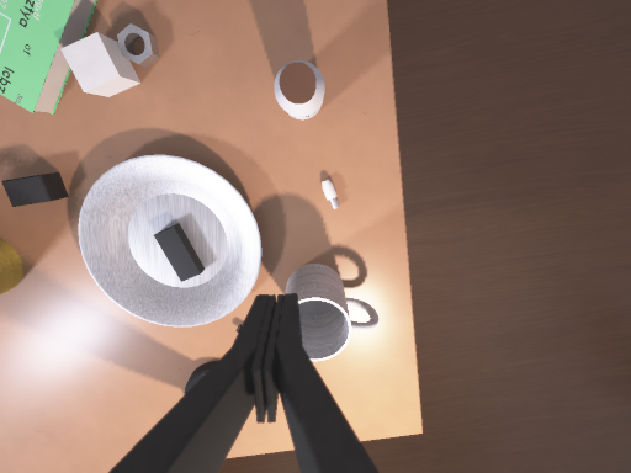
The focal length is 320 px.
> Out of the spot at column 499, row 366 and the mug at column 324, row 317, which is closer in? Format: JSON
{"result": "mug at column 324, row 317"}
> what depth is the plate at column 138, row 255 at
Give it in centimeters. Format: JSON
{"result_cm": 40.6}
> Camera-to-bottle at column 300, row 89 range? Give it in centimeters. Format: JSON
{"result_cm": 26.1}
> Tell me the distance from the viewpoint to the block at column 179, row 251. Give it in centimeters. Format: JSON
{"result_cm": 38.7}
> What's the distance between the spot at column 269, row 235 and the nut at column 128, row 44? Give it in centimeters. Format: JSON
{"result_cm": 24.9}
